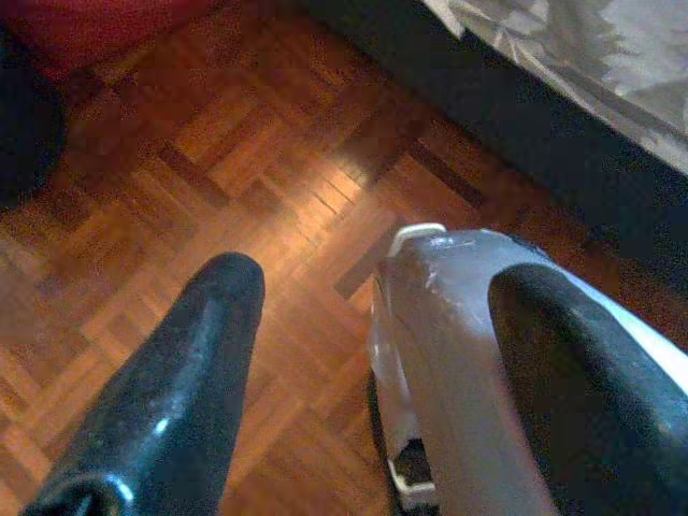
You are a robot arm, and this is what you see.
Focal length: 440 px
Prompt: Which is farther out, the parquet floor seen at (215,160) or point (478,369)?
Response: parquet floor seen at (215,160)

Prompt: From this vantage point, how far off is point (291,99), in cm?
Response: 61.5

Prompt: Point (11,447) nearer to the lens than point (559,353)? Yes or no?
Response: no

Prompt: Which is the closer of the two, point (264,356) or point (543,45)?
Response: point (543,45)

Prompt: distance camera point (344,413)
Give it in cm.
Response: 52.4

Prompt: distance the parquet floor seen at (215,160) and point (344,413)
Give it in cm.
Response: 38.2

